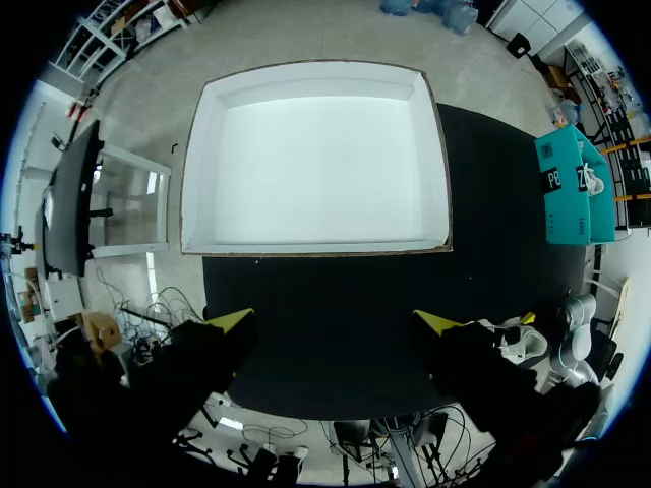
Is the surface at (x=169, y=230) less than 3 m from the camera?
Yes
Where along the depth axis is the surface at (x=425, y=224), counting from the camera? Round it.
0.33 m
